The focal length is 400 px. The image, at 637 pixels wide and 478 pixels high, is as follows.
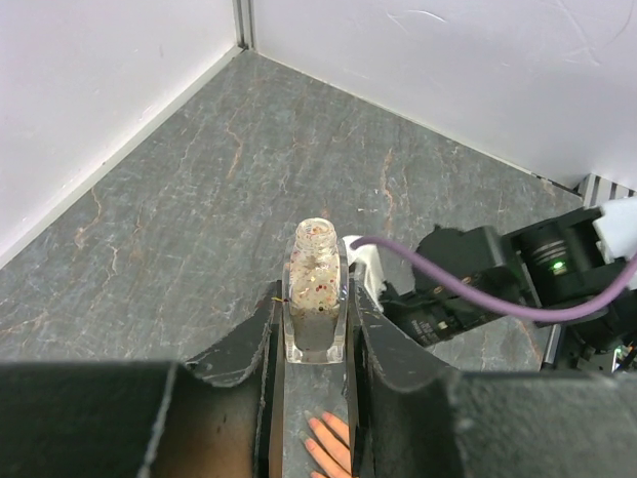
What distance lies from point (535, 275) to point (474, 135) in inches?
19.98

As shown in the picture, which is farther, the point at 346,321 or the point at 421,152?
the point at 421,152

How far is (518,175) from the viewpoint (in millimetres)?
706

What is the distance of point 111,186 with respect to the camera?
24.91 inches

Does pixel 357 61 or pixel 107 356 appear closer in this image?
pixel 107 356

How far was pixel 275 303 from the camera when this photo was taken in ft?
0.415

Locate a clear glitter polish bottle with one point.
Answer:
[316,290]

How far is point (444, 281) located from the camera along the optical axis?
0.291 m

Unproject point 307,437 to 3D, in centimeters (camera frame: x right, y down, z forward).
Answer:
(-1.3, 23.5, 47.3)

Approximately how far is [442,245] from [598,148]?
548 millimetres

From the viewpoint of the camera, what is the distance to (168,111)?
2.365 feet

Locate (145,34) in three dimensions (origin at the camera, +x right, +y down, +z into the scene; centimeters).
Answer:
(-27.3, -32.2, 63.2)

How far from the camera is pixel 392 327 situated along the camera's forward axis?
107mm

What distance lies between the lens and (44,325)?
1.698 ft

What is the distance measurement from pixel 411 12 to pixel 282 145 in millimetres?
304

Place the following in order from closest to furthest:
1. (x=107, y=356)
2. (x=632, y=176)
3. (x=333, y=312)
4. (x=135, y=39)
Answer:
(x=333, y=312) → (x=107, y=356) → (x=135, y=39) → (x=632, y=176)

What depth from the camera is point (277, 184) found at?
0.657 m

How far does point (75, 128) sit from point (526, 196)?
0.727 meters
